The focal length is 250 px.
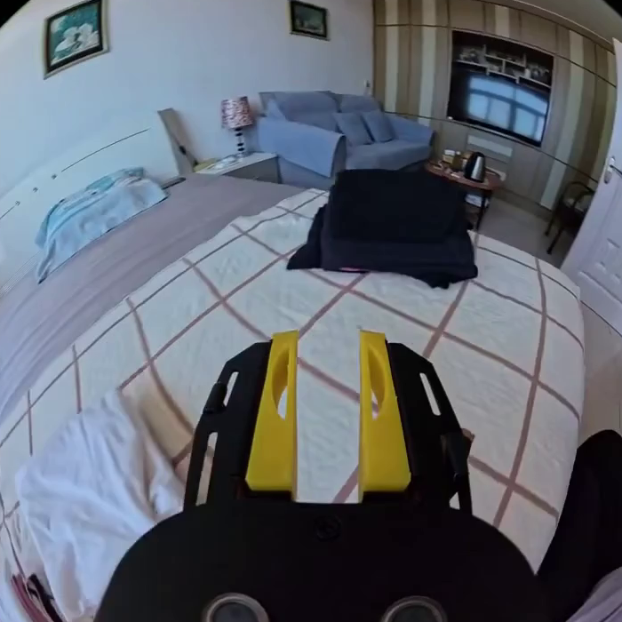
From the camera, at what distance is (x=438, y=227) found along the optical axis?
45.8 centimetres

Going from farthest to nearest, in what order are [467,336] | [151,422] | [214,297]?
[214,297], [467,336], [151,422]

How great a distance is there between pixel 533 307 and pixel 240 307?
582mm

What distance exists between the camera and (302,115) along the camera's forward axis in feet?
5.68

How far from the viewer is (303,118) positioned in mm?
1738

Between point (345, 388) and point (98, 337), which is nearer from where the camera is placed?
point (345, 388)

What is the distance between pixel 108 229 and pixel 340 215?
1.11 metres

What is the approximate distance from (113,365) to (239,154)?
185.8 centimetres

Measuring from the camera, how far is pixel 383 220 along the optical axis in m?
0.49

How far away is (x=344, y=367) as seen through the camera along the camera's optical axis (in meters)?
0.34

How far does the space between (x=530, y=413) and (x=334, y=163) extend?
165.1cm

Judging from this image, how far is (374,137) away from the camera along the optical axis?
2.27m

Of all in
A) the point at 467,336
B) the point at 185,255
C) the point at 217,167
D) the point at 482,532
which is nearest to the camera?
the point at 482,532

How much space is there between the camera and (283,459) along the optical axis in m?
0.06

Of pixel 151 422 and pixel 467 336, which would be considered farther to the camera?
pixel 467 336

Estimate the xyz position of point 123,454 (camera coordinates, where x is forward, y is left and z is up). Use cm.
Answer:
(20.3, 21.4, -15.5)

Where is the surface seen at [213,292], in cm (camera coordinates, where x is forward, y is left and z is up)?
(48.6, 19.7, 4.0)

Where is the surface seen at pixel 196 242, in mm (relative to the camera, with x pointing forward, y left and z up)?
(660, 324, 201)

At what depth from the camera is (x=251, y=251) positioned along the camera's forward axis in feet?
1.92

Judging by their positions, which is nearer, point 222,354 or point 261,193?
point 222,354

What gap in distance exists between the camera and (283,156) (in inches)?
65.39

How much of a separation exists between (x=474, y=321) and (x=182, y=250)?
2.354 feet

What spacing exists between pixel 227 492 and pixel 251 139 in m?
2.19
